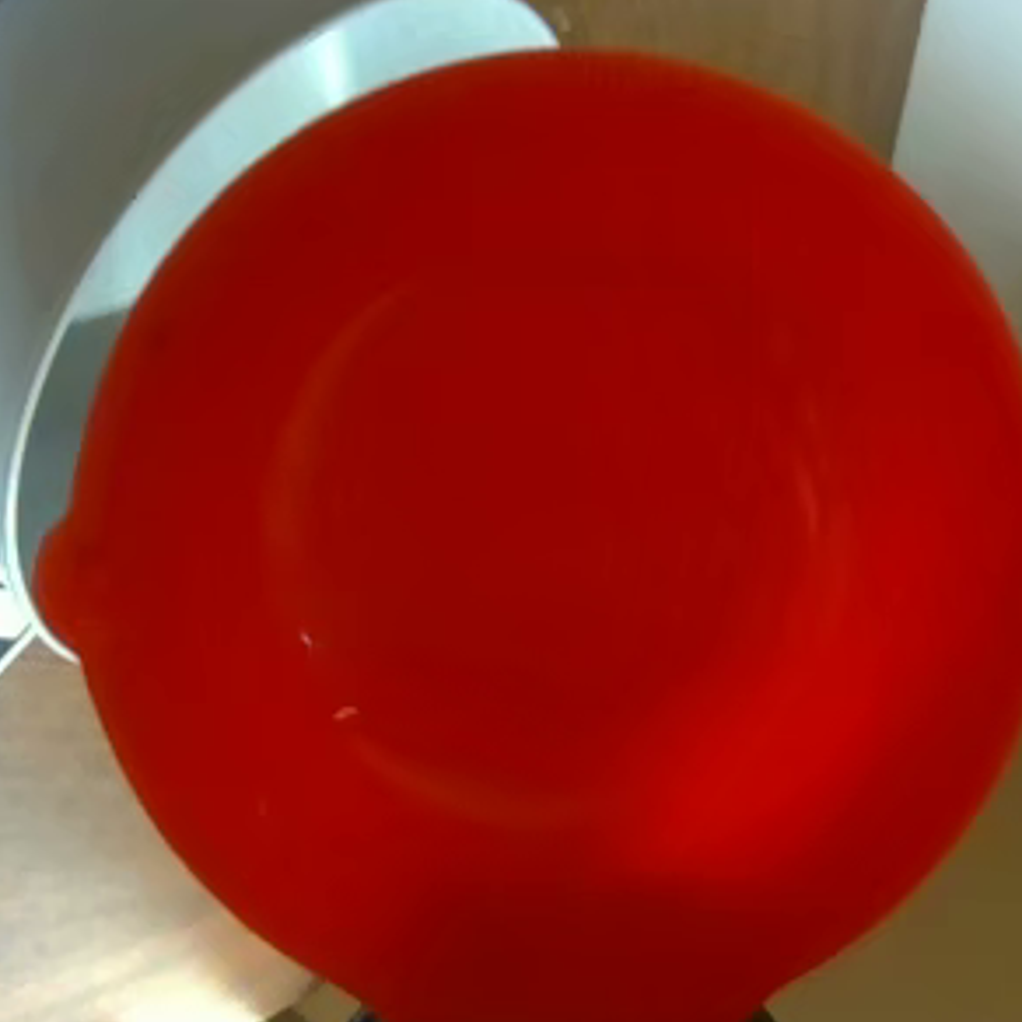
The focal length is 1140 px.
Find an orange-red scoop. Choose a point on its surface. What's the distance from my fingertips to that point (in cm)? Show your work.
Where the fingertips would meet: pixel (574, 1010), depth ≈ 9.5 cm
Orange-red scoop: pixel (565, 572), depth ≈ 8.6 cm
Ahead = object depth - fingertip depth = 8.6 - 9.5 = -0.9 cm
Right of the fingertips ≈ -0.1 cm
Down from the fingertips ≈ -3.6 cm
Total distance = √(ahead² + right² + down²) = √((-0.9)² + (-0.1)² + (-3.6)²) = 3.7 cm
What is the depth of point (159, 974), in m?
0.586
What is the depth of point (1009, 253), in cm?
81.3
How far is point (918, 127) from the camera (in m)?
0.740
